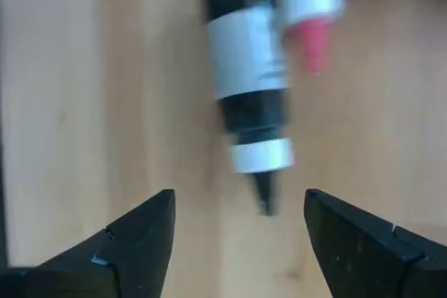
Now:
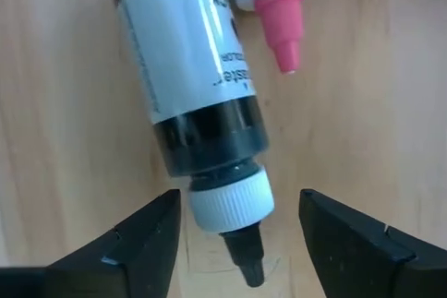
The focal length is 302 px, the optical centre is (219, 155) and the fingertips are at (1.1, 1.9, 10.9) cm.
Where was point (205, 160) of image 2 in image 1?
[247, 124]
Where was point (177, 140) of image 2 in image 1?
[231, 110]
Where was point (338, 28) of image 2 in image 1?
[351, 47]
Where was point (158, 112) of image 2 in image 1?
[225, 94]
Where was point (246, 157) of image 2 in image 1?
[272, 126]
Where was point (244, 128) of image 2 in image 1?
[273, 108]
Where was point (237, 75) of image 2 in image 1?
[274, 74]
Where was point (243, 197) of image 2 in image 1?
[268, 152]
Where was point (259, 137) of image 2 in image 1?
[282, 115]
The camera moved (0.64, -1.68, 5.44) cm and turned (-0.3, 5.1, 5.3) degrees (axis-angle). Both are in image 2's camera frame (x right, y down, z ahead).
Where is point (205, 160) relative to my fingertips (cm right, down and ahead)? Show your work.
Same point in image 1: (247, 124)
Lens distortion: small
Corrected for the turn = (247, 124) rotated by (0.3, -5.1, -5.3) degrees = (217, 121)
Parallax in y = 121 - 160 = -39 px
Pixels from centre = 121 - 155 = -34 px
Depth = (focal length * move down - pixels from centre * move ahead) / parallax = (302 * (-1.68) - (-34) * 5.44) / (-39) = (-507.36 - (-184.96)) / (-39) = -322.4 / (-39) = 8.3 cm
Right of the camera = (x - centre x) * depth / focal length = (205 - 219) * 8.3 / 302 = -0.4 cm
Down from the camera = (y - centre y) * depth / focal length = (160 - 155) * 8.3 / 302 = 0.1 cm
From the fingertips = (right, down, depth) - fingertips = (-0.4, 0.1, 8.3) - (1.1, 1.9, 10.9) = (-1.5, -1.8, -2.6) cm
Would the fingertips close on that exact spot? no
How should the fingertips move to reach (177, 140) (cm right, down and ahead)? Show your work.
Same point in image 1: (231, 110)
Lens distortion: small
Corrected for the turn = (231, 110) rotated by (0.3, -5.1, -5.3) degrees = (200, 109)
Parallax in y = 109 - 140 = -31 px
Pixels from centre = 109 - 155 = -46 px
Depth = (focal length * move down - pixels from centre * move ahead) / parallax = (302 * (-1.68) - (-46) * 5.44) / (-31) = (-507.36 - (-250.24)) / (-31) = -257.12 / (-31) = 8.3 cm
Right of the camera = (x - centre x) * depth / focal length = (177 - 219) * 8.3 / 302 = -1.2 cm
Down from the camera = (y - centre y) * depth / focal length = (140 - 155) * 8.3 / 302 = -0.4 cm
From the fingertips = (right, down, depth) - fingertips = (-1.2, -0.4, 8.3) - (1.1, 1.9, 10.9) = (-2.3, -2.3, -2.6) cm
Would the fingertips close on that exact spot? no
